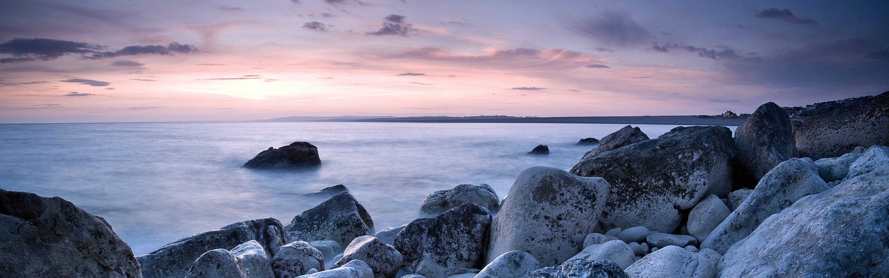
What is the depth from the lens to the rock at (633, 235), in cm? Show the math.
Edges: (618, 235), (649, 234)
Real span across the view ≈ 33.8 cm
Apparent span = sqrt((649 - 618)^2 + (235 - 234)^2) = 31 px
Focal length ≈ 440 px
Depth = focal length * real span / apparent span = 440 * 33.8 / 31 = 479.7 cm
